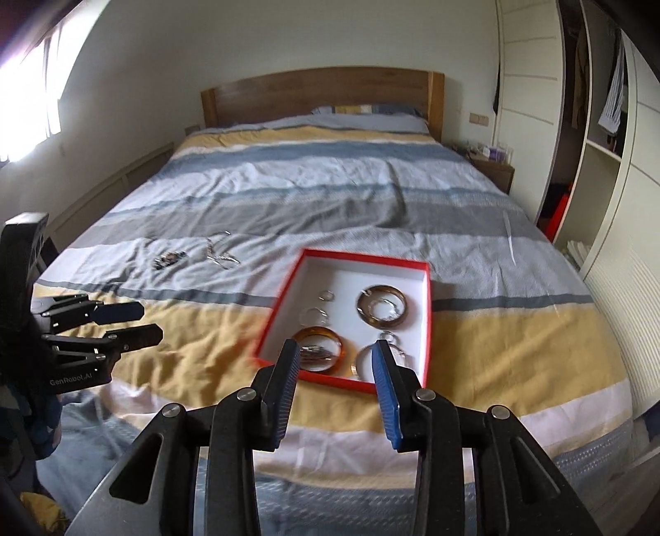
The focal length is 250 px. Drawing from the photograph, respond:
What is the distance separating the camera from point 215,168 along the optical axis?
3.295 feet

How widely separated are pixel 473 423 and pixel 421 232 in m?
0.47

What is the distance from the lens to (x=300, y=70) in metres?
1.34

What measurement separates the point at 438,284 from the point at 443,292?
0.80 inches

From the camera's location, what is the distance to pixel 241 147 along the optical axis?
1.24 m

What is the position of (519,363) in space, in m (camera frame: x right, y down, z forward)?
(0.249, 0.111, 0.267)

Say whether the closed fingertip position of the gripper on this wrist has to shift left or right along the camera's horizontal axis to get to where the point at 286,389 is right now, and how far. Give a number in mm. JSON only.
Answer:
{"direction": "left", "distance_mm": 19}

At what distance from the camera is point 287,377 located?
0.299ft

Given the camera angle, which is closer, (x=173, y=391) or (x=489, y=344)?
(x=173, y=391)

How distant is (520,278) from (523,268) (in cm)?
3.6

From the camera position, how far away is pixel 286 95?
1.47 meters

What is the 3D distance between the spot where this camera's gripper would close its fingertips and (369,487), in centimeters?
18.1

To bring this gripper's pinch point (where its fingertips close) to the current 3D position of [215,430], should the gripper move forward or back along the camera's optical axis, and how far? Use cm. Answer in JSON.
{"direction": "back", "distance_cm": 7.0}

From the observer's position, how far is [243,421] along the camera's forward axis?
0.212 ft

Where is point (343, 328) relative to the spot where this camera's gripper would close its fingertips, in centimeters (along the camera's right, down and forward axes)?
(1.0, 2.8, 21.9)

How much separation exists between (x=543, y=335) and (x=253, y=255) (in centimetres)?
52.9

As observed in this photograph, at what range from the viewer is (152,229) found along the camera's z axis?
1.952 feet

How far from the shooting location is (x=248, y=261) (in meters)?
0.46

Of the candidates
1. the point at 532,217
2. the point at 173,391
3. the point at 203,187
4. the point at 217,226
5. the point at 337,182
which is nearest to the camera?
the point at 173,391

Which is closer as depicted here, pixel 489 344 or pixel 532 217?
pixel 489 344

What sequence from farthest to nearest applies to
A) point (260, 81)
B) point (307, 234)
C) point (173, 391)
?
point (260, 81)
point (307, 234)
point (173, 391)

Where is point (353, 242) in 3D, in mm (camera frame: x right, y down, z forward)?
(33, -73, 474)

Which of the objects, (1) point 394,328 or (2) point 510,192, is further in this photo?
(2) point 510,192

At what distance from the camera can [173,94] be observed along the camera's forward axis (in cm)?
140.4

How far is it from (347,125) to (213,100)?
1165 mm

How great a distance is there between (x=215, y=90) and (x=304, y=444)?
2261mm

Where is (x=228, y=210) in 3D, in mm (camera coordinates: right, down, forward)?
(-290, -191, 626)
